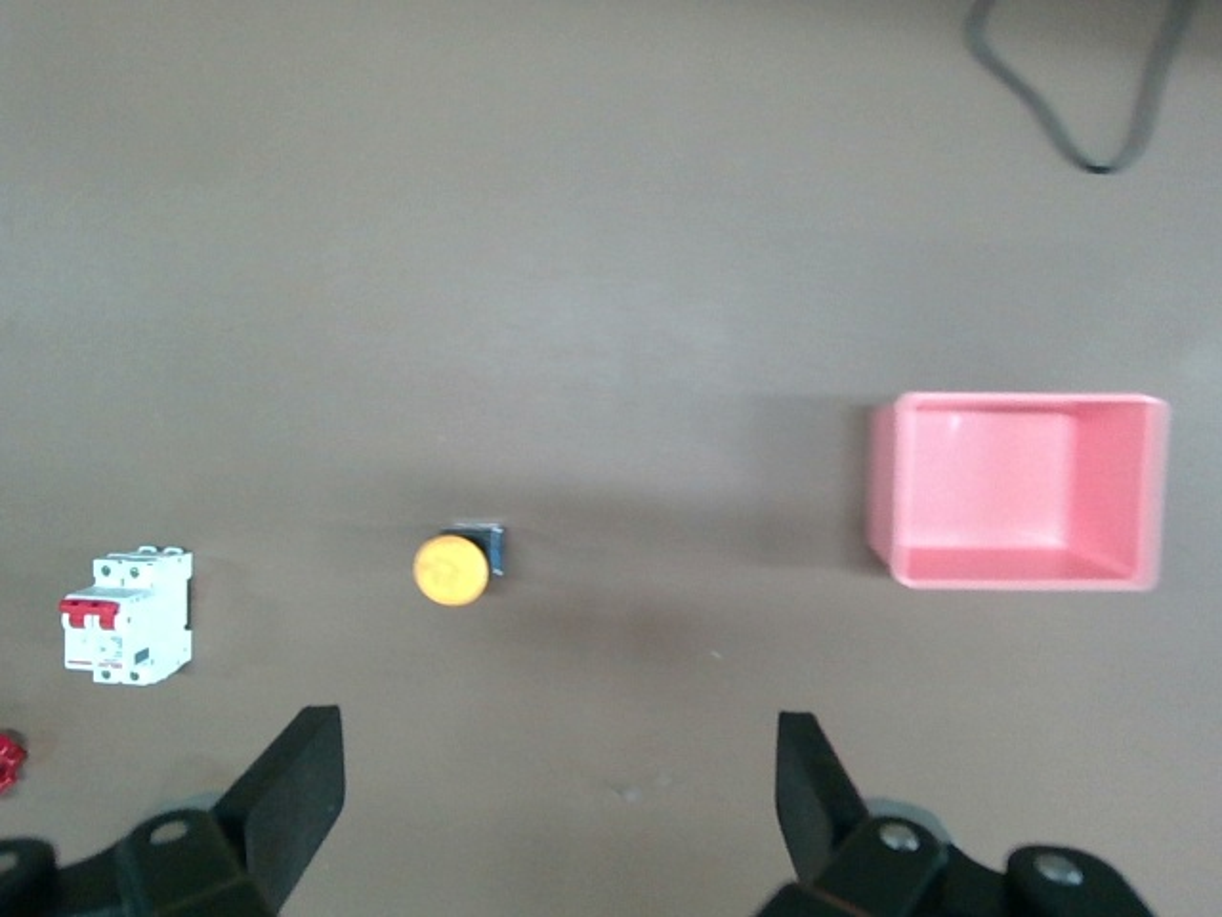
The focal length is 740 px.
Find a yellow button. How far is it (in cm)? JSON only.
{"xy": [451, 564], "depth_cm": 40.4}
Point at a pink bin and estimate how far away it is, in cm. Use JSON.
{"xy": [999, 491], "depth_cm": 47.8}
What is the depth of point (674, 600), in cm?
48.8
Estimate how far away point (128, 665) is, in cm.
43.2
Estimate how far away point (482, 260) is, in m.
0.471
